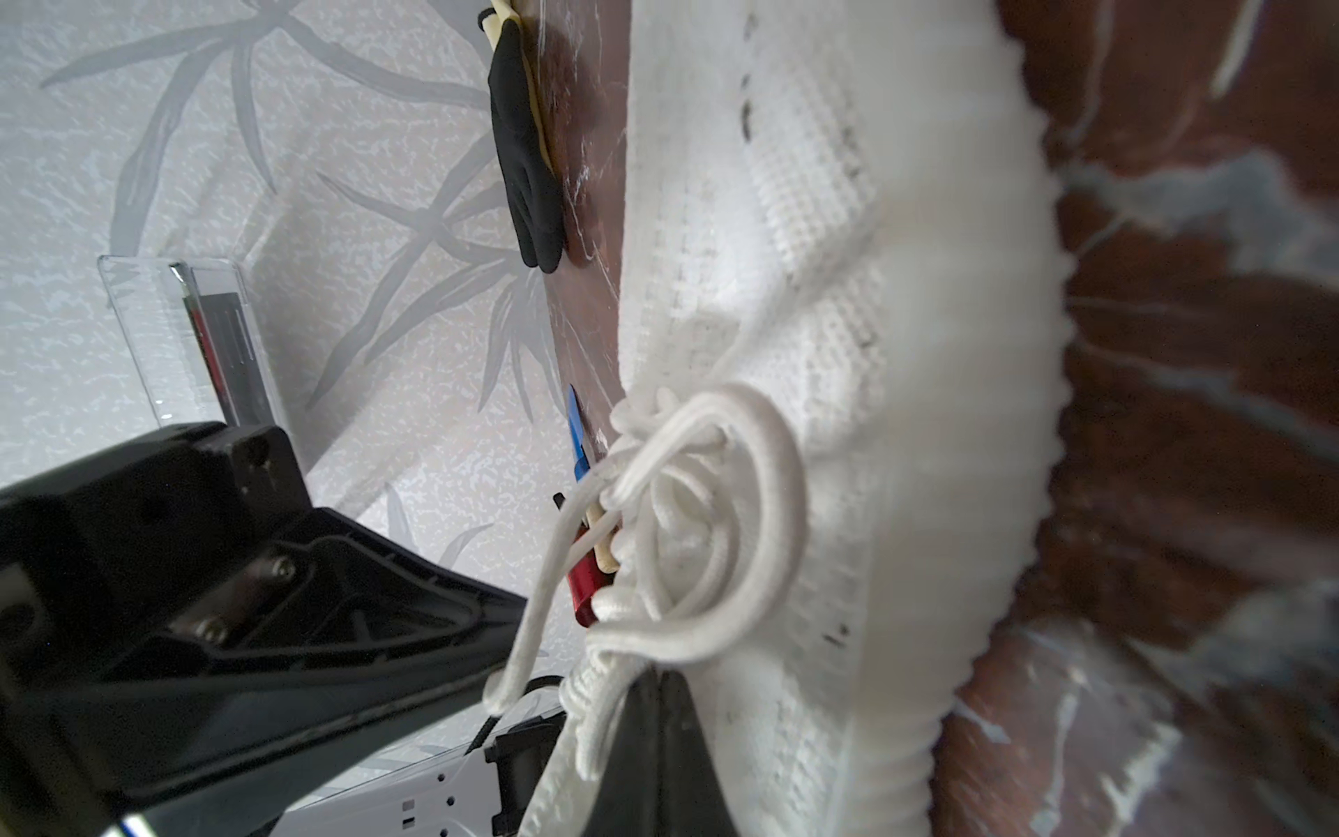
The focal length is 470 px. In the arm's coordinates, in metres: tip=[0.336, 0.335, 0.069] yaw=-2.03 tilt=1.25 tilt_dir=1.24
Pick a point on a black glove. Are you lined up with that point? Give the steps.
Black glove: pixel (527, 176)
Going straight down, the gripper lands at: (729, 661)
Gap right in the picture ≈ -0.364 m
Gap up in the picture ≈ 0.040 m
Picture right, in the arm's axes = (cos(yaw), sin(yaw)) = (cos(-2.03), sin(-2.03)) = (-0.443, -0.896)
Picture up, in the arm's axes = (-sin(yaw), cos(yaw)) = (0.896, -0.443)
Move = gap right × picture right + gap up × picture up = -0.364 × (-0.443, -0.896) + 0.040 × (0.896, -0.443) = (0.197, 0.308) m
Target = tip + move = (0.336, 0.335) + (0.197, 0.308) = (0.533, 0.643) m
Distance to move = √(0.197² + 0.308²) = 0.366 m
Lined up (within 0.02 m)? 0.366 ≥ 0.02, so no
